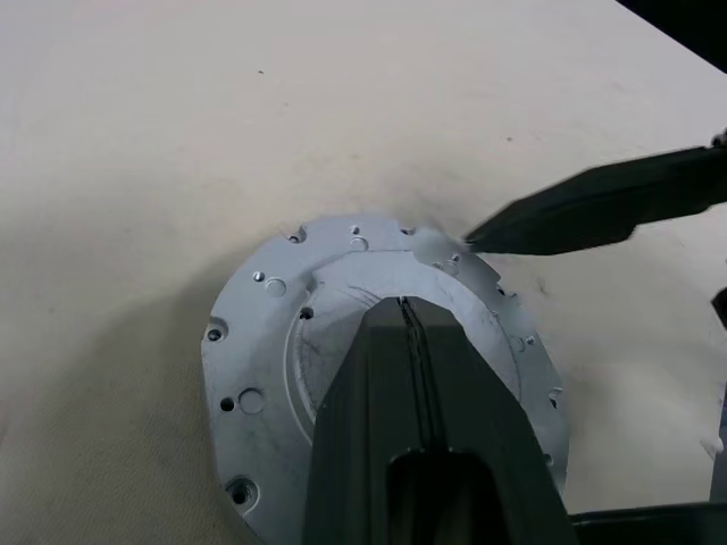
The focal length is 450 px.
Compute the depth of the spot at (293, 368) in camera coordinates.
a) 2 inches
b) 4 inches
b) 4 inches
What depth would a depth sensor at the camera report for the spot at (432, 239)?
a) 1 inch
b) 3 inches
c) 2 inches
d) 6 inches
d) 6 inches
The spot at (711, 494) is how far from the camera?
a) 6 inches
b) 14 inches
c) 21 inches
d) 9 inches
a) 6 inches
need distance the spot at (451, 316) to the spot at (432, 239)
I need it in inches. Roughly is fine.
2 inches
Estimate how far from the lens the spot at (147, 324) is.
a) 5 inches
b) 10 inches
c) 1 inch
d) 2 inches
a) 5 inches
